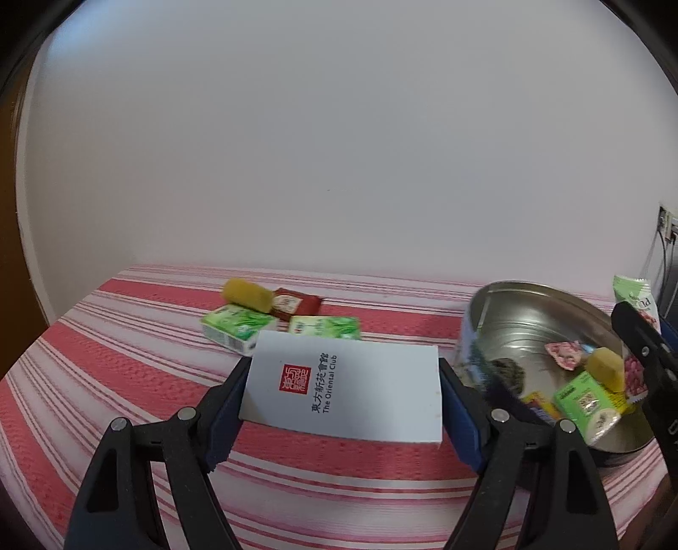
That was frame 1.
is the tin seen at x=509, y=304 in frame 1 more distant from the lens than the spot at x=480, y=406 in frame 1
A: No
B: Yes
B
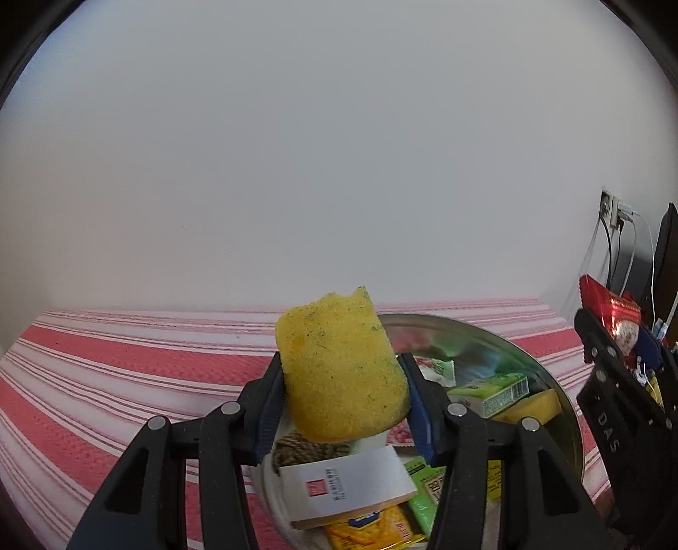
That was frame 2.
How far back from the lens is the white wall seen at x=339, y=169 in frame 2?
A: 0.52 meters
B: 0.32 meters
B
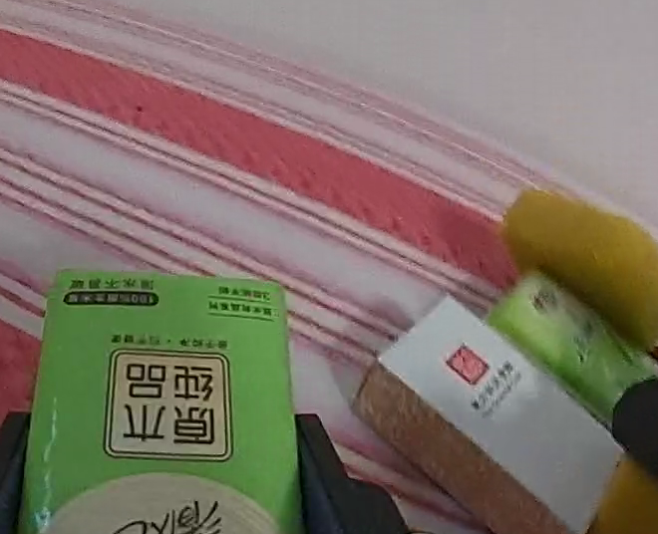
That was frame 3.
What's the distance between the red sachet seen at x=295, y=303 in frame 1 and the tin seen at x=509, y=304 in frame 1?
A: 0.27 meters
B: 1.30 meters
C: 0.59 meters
A
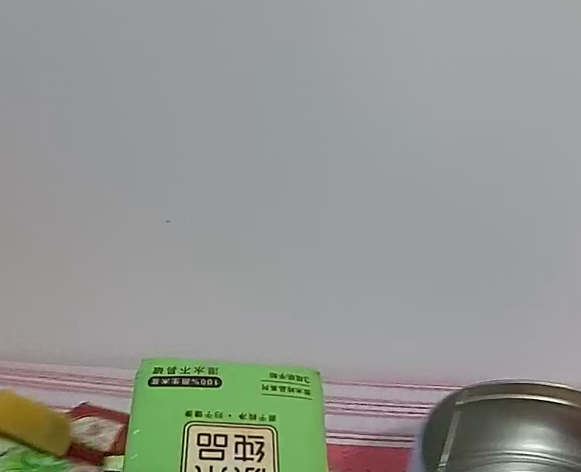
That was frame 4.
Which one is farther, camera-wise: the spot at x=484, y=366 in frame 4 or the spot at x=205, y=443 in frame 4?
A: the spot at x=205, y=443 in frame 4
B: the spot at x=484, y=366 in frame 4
B
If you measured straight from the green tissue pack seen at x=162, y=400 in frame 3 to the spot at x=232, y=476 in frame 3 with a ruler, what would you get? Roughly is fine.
0.02 meters
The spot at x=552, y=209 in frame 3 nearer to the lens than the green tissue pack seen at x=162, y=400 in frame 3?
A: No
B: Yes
A
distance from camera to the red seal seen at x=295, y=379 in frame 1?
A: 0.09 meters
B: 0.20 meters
A
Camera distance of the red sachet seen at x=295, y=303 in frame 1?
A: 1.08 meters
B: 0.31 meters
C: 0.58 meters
B
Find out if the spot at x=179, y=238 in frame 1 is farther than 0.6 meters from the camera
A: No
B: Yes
A
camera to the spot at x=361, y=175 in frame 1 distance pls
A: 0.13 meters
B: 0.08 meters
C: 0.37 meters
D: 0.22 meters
C
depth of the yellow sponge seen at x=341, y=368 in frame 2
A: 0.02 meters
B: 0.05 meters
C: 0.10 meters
C
